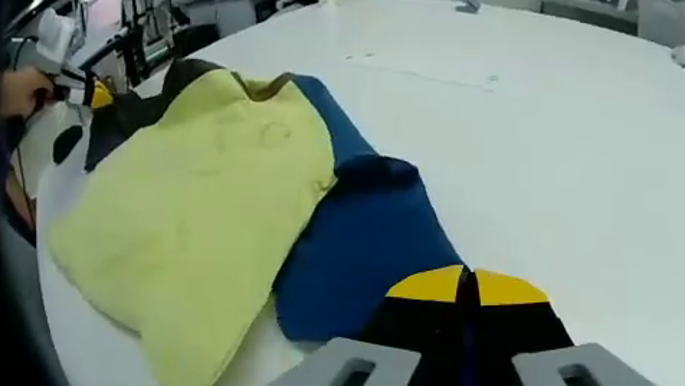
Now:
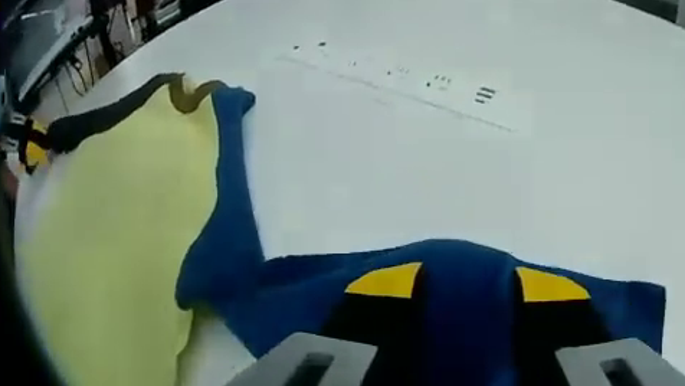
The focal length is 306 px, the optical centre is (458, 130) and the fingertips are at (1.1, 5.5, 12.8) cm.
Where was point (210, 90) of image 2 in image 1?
[288, 78]
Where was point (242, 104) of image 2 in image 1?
[320, 86]
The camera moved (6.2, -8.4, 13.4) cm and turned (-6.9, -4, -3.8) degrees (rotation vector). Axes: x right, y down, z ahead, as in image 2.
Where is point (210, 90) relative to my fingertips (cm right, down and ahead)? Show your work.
Same point in image 1: (288, 78)
Lens distortion: too large to triangulate
Estimated depth ≈ 20.2 cm
Right of the camera ≈ -21.8 cm
Down from the camera ≈ -3.6 cm
Offset = (right, down, depth) − fingertips = (-21.8, -3.6, 20.2) − (1.1, 5.5, 12.8) = (-22.9, -9.1, 7.4) cm
If I closed now, would that point be between the fingertips? no
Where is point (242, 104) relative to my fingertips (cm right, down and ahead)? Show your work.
Same point in image 1: (320, 86)
Lens distortion: too large to triangulate
Estimated depth ≈ 21.1 cm
Right of the camera ≈ -18.3 cm
Down from the camera ≈ -2.2 cm
Offset = (right, down, depth) − fingertips = (-18.3, -2.2, 21.1) − (1.1, 5.5, 12.8) = (-19.4, -7.7, 8.3) cm
If I closed now, would that point be between the fingertips? no
